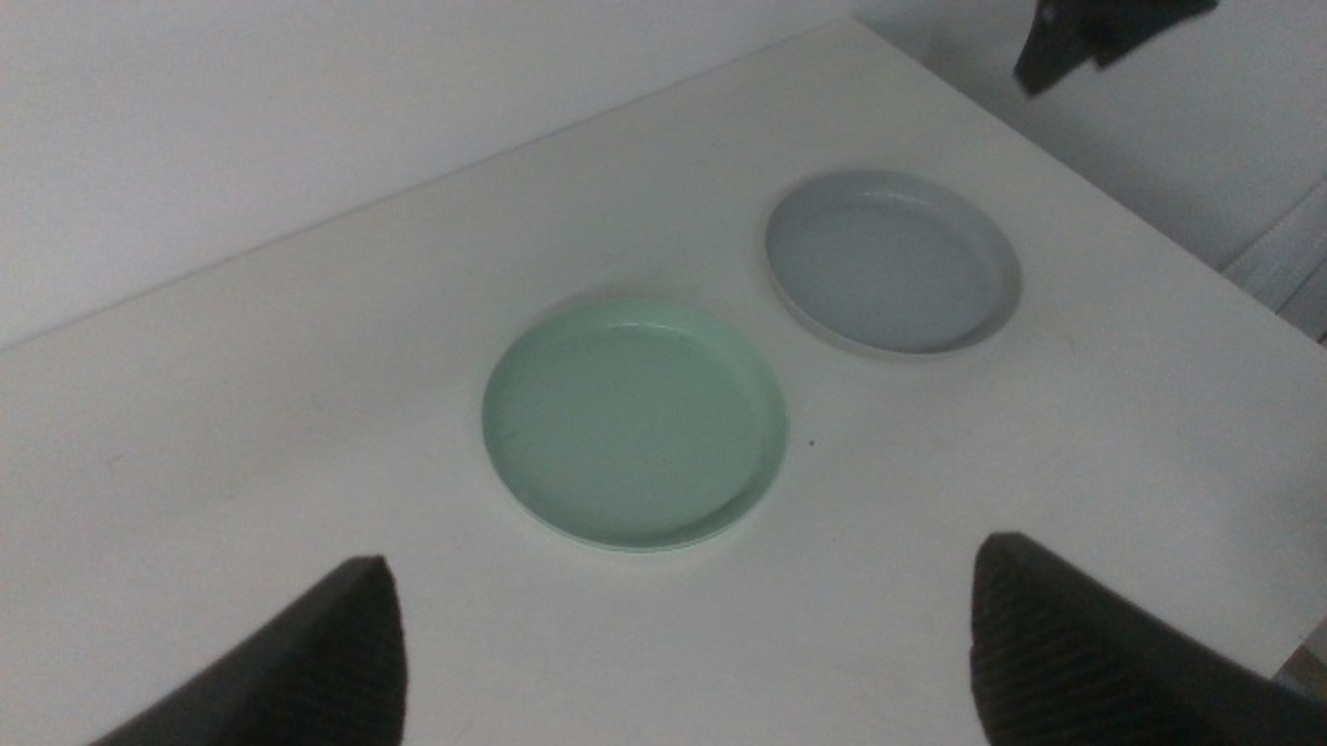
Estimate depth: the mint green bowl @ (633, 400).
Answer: Roughly 61.8 cm.
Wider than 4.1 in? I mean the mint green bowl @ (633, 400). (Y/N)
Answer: Y.
